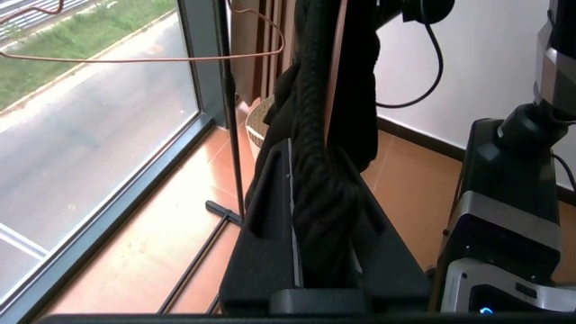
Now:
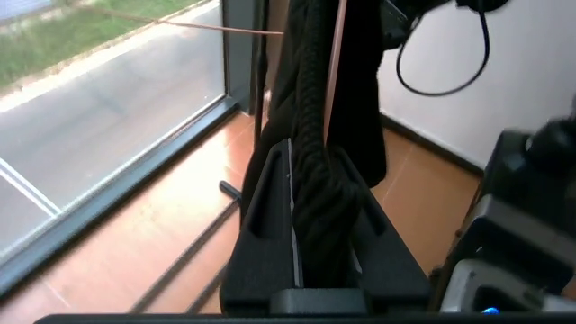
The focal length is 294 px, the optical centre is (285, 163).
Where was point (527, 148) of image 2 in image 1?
[500, 136]
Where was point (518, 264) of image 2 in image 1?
[506, 255]
